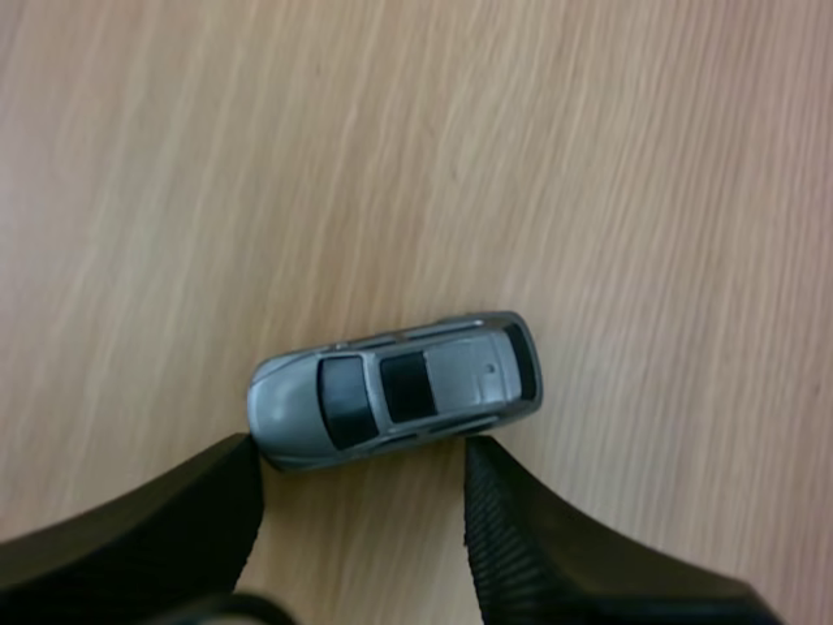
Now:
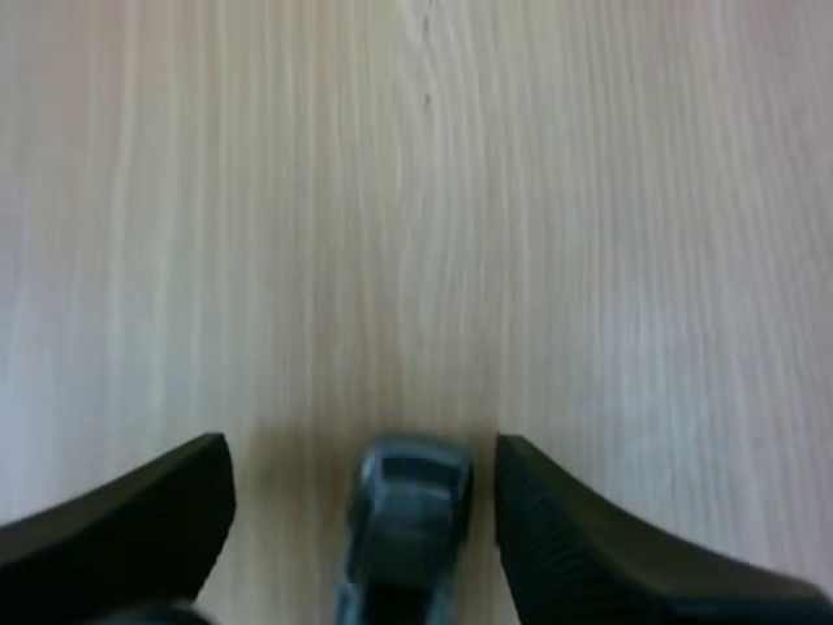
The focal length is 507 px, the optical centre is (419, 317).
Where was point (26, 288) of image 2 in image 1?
out of view
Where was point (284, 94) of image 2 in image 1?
out of view
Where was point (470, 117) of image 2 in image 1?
out of view
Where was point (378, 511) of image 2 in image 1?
moved
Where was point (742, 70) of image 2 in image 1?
out of view
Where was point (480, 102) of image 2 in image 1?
out of view
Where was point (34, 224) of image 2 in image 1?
out of view
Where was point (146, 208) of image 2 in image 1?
out of view
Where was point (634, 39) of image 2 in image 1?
out of view
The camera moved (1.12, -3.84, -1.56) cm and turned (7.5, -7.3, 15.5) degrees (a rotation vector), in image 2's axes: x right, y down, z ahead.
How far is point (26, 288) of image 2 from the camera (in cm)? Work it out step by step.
Match in image 1: out of view, so can't triangulate
Estimated depth ~ 13.7 cm
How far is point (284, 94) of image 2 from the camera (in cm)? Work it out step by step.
Match in image 1: out of view, so can't triangulate
Estimated depth ~ 14.0 cm
